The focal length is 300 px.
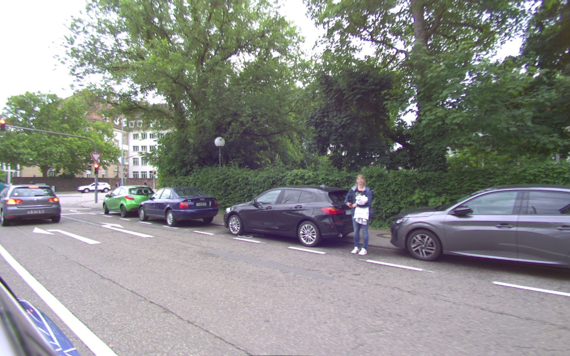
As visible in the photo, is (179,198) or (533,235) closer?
(533,235)

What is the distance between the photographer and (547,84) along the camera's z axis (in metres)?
7.52

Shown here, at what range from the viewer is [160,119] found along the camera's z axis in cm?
2130

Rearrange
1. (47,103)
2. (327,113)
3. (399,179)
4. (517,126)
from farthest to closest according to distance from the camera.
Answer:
(47,103)
(327,113)
(399,179)
(517,126)

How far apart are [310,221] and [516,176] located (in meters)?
5.13

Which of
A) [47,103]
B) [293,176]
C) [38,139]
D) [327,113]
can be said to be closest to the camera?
[327,113]

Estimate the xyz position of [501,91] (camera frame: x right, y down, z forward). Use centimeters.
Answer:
(502, -189, 673)

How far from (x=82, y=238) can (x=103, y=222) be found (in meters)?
4.33

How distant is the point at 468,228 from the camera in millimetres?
5286

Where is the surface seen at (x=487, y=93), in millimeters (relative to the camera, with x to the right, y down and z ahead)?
(4865, -1902, 6958)

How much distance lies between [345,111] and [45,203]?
11712mm

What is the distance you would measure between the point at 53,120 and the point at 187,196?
166 feet

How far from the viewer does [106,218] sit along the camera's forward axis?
541 inches

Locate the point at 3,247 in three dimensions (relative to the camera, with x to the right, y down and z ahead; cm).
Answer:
(-658, 162, 702)

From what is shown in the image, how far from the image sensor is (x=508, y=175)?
7392 mm

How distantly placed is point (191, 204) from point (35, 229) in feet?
17.4

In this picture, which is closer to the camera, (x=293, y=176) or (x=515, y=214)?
(x=515, y=214)

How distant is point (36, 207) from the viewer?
10.9 meters

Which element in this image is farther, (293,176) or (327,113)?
(293,176)

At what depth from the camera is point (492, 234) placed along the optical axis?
5.05 metres

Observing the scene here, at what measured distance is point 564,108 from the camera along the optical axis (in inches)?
424

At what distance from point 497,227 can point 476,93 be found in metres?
3.33

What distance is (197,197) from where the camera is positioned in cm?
1062
